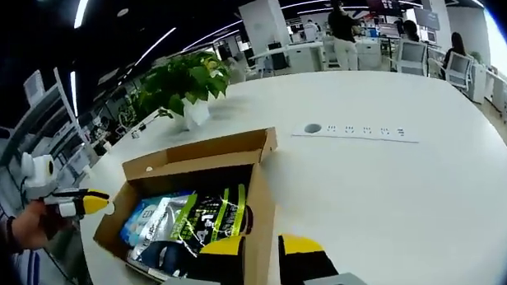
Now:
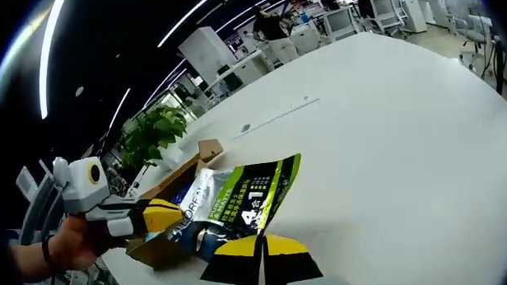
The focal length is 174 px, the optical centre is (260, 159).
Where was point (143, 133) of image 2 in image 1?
[173, 74]
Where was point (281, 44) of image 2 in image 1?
[345, 46]
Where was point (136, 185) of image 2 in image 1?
[141, 128]
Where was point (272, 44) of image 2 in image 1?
[336, 42]
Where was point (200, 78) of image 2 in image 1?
[247, 45]
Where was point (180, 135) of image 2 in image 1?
[215, 94]
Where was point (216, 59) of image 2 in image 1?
[271, 34]
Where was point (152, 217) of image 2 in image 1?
moved
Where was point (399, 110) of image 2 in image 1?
[485, 210]
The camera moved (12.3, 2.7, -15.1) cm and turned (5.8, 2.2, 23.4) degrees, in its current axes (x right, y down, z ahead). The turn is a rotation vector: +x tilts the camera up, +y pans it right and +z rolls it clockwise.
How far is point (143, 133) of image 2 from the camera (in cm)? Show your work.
Same point in image 1: (173, 74)
Lens distortion: too large to triangulate
Depth by eye ≈ 61.3 cm
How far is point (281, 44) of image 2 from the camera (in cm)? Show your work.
Same point in image 1: (345, 46)
Lens distortion: too large to triangulate
Depth by eye ≈ 217.0 cm
